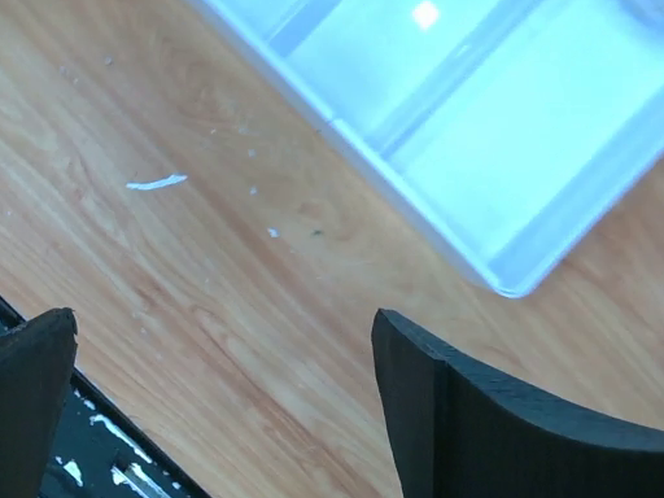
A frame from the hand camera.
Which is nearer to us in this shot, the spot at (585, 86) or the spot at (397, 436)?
spot at (397, 436)
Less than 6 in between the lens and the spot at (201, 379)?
Nope
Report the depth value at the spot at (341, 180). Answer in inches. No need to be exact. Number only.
13
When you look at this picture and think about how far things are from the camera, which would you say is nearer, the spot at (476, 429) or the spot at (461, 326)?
spot at (476, 429)
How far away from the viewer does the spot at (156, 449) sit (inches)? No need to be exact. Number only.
13
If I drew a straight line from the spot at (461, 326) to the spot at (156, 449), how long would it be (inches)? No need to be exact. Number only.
8
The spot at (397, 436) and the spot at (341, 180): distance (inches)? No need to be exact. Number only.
8
